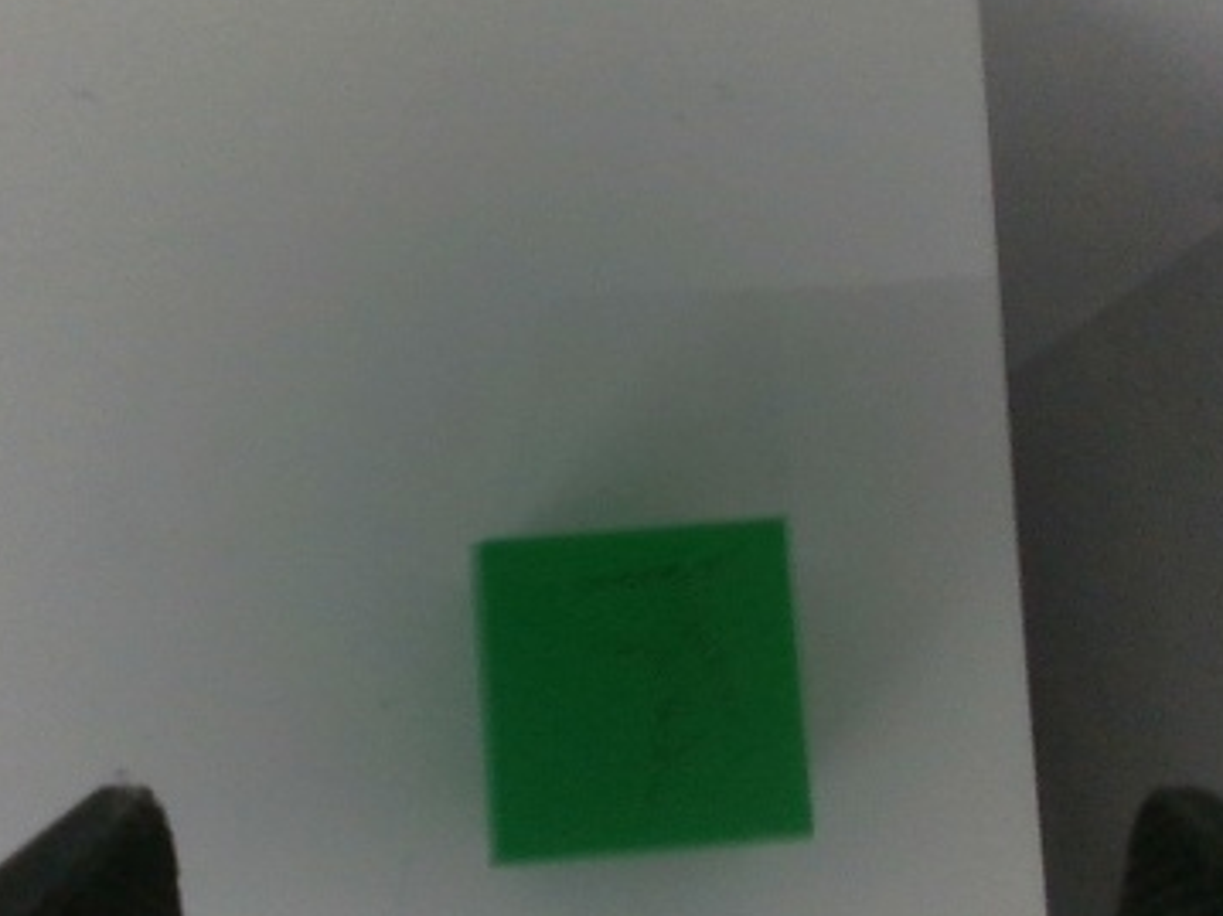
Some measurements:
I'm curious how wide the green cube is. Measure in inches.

I'd say 1.9 inches.

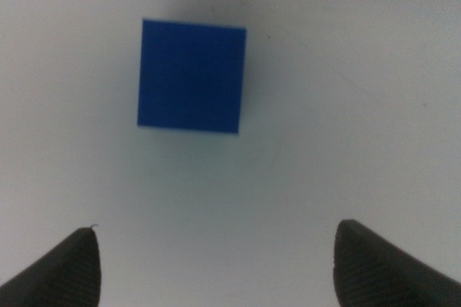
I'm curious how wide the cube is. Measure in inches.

I'd say 1.9 inches.

